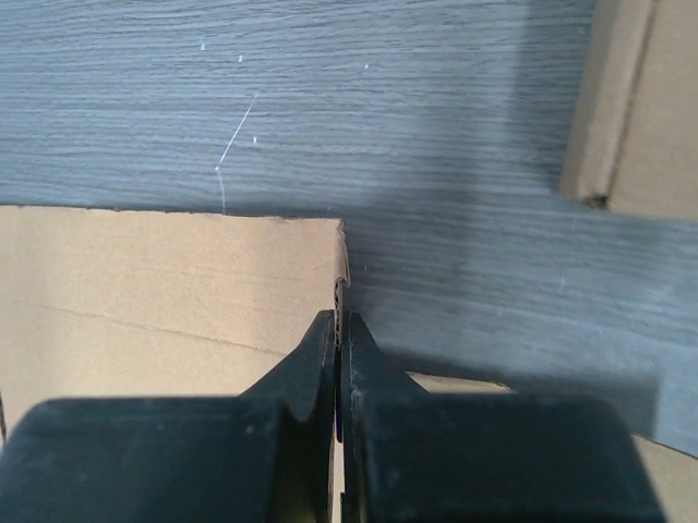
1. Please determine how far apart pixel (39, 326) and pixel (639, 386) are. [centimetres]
Approx. 30.6 cm.
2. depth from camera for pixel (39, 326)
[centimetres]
Approx. 25.6 cm.
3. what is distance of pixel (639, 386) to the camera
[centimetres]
Approx. 14.7 cm.
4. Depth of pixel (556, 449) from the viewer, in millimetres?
Approx. 31 mm.
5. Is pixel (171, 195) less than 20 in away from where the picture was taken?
Yes.
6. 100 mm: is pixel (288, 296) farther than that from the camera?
Yes.
